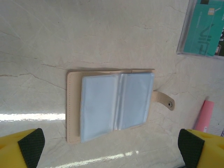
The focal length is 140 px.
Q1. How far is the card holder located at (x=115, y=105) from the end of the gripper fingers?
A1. about 4.6 inches

